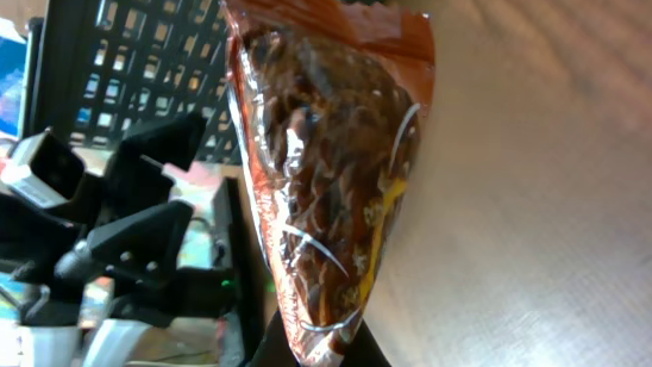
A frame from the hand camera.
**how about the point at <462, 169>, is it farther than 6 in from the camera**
yes

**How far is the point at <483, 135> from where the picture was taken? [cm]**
26.3 cm

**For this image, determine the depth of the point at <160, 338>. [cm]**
160.4 cm

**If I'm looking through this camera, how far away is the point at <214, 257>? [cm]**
55.4 cm

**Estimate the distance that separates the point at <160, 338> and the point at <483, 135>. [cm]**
171.3 cm

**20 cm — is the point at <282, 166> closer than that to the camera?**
yes

